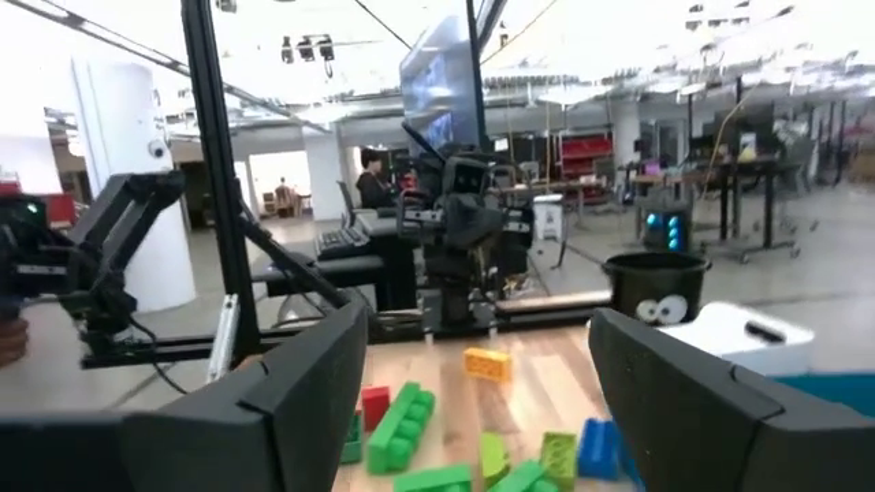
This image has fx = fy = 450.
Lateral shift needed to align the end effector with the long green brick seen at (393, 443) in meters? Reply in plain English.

0.054 m to the left, roughly.

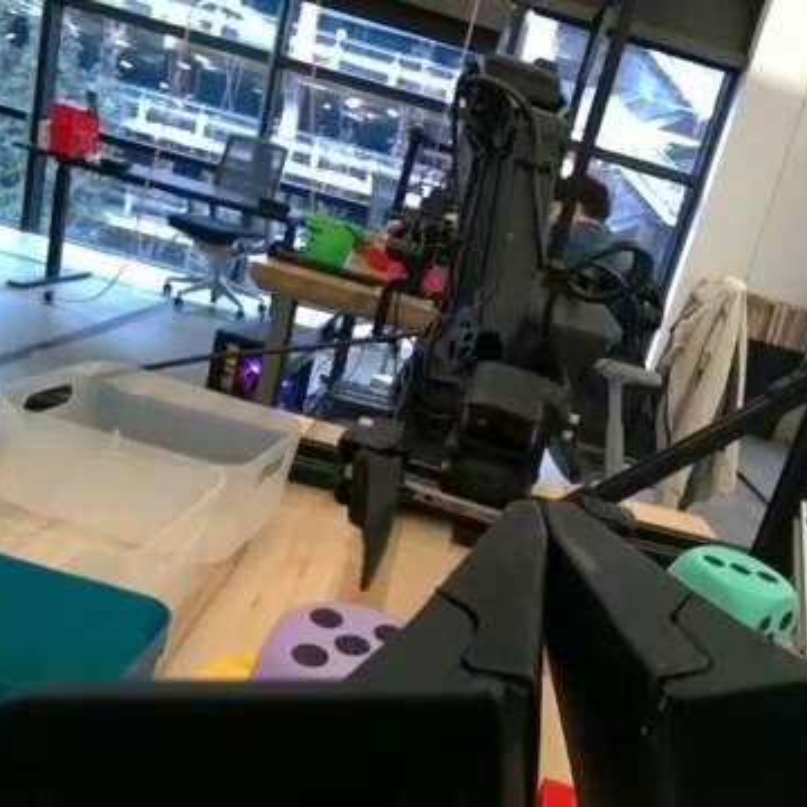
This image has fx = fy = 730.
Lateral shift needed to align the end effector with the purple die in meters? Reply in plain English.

0.084 m to the left, roughly.

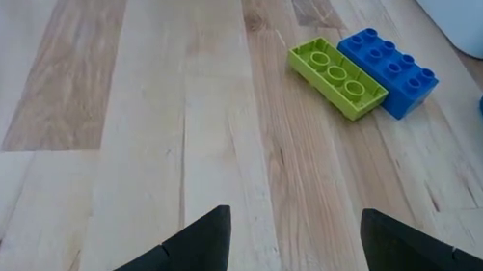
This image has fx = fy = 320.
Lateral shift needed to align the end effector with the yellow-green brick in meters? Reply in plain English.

0.042 m to the right, roughly.

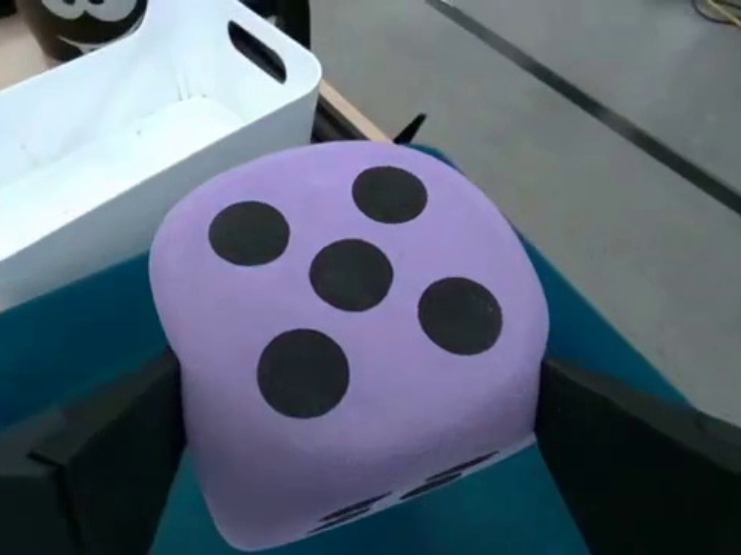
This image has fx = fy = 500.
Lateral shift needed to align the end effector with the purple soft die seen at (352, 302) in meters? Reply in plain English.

0.003 m to the left, roughly.

